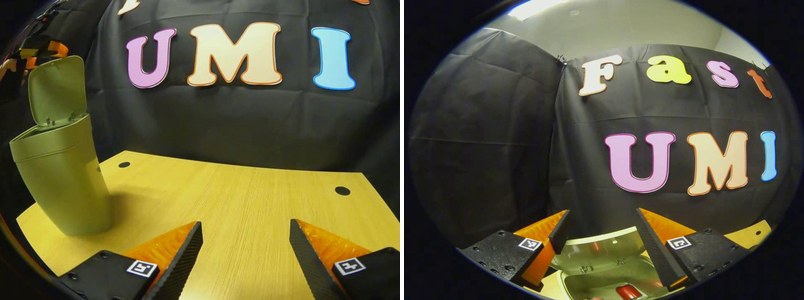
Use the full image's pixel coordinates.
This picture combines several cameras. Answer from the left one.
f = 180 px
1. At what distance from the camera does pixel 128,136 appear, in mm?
around 874 mm
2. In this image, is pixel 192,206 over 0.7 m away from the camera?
no
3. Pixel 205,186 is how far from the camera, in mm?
around 551 mm
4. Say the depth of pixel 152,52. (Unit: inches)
around 27.3 in
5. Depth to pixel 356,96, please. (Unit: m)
around 0.444 m
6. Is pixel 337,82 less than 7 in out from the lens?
no
